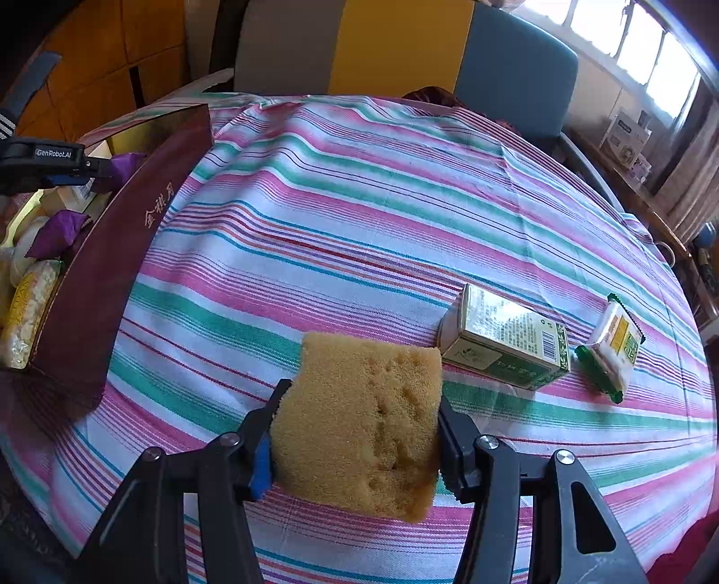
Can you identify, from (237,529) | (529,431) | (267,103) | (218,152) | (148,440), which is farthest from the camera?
(267,103)

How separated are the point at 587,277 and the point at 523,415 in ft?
0.578

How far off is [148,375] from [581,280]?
32.9 cm

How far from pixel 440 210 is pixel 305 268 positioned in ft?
0.397

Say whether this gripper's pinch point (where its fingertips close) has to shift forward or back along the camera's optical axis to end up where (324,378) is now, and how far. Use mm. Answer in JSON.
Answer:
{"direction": "back", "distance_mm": 38}

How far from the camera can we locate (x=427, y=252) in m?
0.174

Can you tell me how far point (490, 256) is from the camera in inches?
7.24

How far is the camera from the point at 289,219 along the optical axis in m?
0.172

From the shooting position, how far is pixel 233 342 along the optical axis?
0.406 ft

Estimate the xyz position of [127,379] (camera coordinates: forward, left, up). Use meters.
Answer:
(0.101, 0.117, -0.033)

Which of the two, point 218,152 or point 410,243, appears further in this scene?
point 218,152

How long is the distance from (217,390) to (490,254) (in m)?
0.195

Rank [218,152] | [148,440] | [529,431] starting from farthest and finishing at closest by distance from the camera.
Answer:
[218,152], [529,431], [148,440]

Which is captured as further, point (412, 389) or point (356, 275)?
point (356, 275)

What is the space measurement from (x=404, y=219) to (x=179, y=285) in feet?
0.505

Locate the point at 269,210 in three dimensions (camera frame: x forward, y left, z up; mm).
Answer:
(172, 61, 70)

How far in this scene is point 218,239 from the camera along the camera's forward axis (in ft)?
0.480

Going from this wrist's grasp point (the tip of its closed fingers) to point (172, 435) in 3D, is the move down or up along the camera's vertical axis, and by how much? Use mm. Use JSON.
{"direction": "down", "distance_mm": 18}

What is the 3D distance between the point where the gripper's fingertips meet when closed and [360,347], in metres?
0.039

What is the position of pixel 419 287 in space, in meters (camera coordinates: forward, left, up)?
(0.157, -0.035, 0.015)

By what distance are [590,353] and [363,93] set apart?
2.818ft

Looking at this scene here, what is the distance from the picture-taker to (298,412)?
8.5cm

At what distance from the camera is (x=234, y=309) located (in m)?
0.133

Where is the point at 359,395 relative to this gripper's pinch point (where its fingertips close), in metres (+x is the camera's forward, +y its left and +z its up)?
(-0.040, 0.001, 0.010)

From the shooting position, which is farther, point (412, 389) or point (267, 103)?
point (267, 103)

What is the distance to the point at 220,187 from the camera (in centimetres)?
17.8

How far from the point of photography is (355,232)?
0.571 feet
